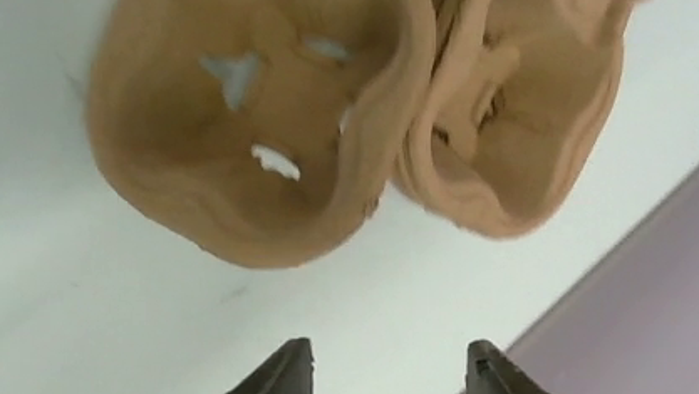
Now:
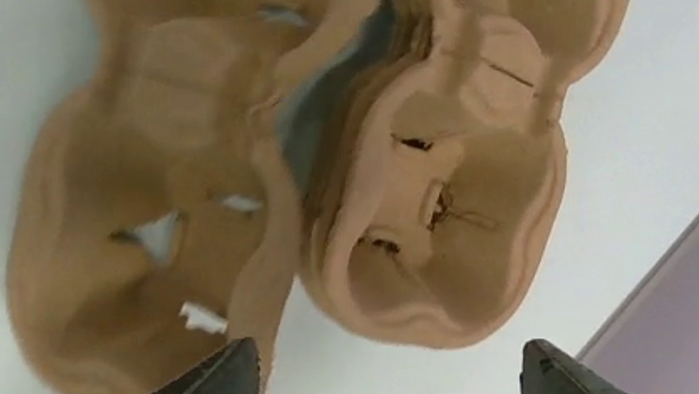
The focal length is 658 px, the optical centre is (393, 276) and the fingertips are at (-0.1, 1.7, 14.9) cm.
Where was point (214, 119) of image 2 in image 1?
out of view
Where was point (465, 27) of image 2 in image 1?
out of view
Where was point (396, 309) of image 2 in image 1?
[460, 183]
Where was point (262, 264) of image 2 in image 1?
[391, 89]
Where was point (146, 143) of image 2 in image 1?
out of view
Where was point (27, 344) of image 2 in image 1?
[104, 152]
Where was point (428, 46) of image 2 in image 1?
out of view
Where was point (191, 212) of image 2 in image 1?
[275, 57]
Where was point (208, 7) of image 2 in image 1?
out of view
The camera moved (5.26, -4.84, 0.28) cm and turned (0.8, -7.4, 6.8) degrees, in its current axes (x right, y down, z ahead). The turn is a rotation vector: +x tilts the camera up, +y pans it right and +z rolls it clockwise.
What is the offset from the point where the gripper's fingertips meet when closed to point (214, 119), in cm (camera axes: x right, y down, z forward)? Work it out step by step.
Same point in image 1: out of view, so can't triangulate
Estimated depth ≈ 18.3 cm
Right of the camera = (x − centre x) × depth ÷ focal length = (214 − 393) × 18.3 ÷ 658 = -5.0 cm
Down from the camera = (y − centre y) × depth ÷ focal length = (119 − 276) × 18.3 ÷ 658 = -4.4 cm
Offset = (right, down, depth) − fingertips = (-5.0, -4.4, 18.3) − (-0.1, 1.7, 14.9) = (-4.9, -6.1, 3.4) cm
Would the fingertips close on that exact spot? no
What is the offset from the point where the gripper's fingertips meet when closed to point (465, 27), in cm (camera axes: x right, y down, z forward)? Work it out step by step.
Same point in image 1: out of view, so can't triangulate
Estimated depth ≈ 22.5 cm
Right of the camera = (x − centre x) × depth ÷ focal length = (465 − 393) × 22.5 ÷ 658 = 2.5 cm
Down from the camera = (y − centre y) × depth ÷ focal length = (27 − 276) × 22.5 ÷ 658 = -8.5 cm
Offset = (right, down, depth) − fingertips = (2.5, -8.5, 22.5) − (-0.1, 1.7, 14.9) = (2.6, -10.2, 7.6) cm
Would the fingertips close on that exact spot? no
